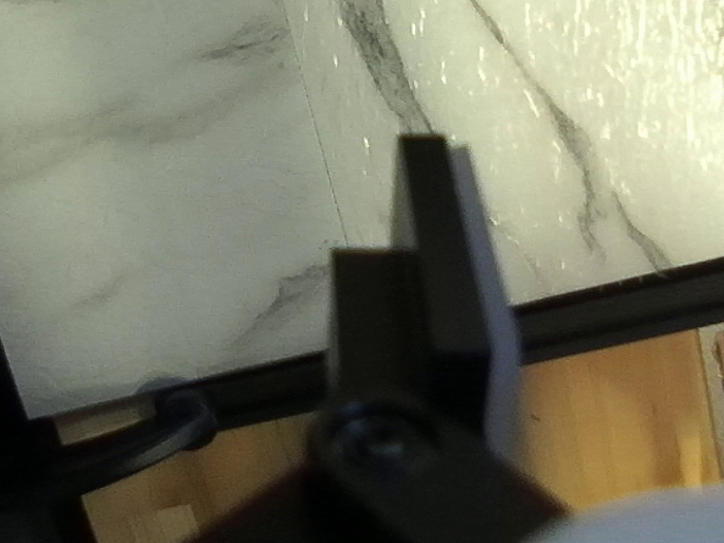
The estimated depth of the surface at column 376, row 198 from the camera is 557 millimeters.
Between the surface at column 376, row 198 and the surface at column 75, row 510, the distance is 207 millimeters.
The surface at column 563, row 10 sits 530 millimeters from the camera.
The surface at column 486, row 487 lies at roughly 103 millimeters from the camera.
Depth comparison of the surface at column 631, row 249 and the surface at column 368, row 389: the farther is the surface at column 631, row 249.
